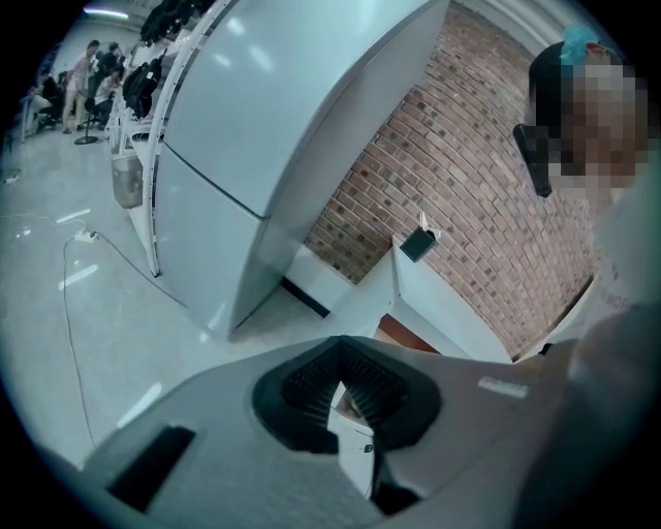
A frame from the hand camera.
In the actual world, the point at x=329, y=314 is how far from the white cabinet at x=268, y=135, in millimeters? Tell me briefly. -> From the point at x=329, y=314 to the white cabinet at x=268, y=135 it is 951 mm.
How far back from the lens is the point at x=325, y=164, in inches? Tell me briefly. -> Measured from the camera, the point at x=325, y=164 is 16.1 in away.
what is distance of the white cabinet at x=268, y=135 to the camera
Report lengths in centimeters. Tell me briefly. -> Seen from the camera, the white cabinet at x=268, y=135 lies at a depth of 22.5 cm.
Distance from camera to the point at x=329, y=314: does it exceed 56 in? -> no
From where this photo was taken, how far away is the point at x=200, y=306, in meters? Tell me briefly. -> Looking through the camera, the point at x=200, y=306 is about 0.522 m away.
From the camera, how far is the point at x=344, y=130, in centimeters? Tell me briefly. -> The depth of the point at x=344, y=130 is 33.2 cm.
